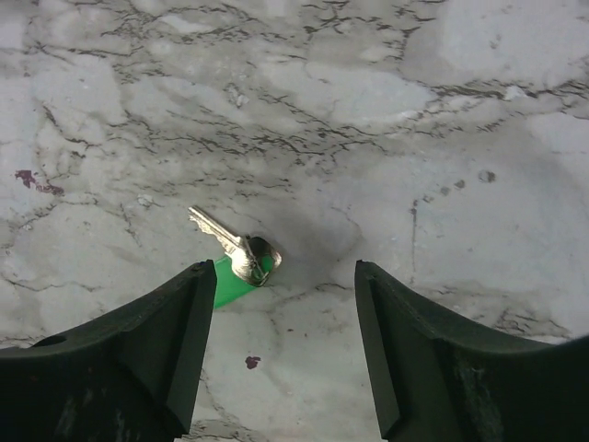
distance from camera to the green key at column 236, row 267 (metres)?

0.184

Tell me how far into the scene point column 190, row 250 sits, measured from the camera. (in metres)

0.186

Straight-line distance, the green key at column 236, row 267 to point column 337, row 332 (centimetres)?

6.5

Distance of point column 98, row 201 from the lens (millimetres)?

181

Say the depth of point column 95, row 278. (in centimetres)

19.3

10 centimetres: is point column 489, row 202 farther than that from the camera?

Yes.

